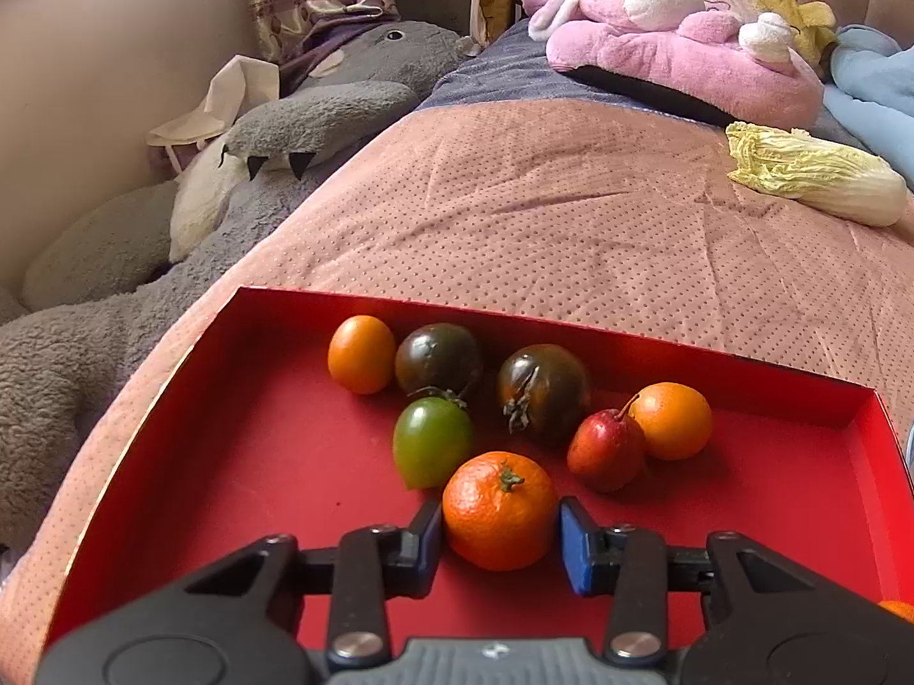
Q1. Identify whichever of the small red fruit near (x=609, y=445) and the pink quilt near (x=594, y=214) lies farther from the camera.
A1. pink quilt

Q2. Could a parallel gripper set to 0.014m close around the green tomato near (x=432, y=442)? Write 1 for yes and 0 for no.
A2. 0

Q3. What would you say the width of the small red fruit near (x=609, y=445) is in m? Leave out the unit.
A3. 0.031

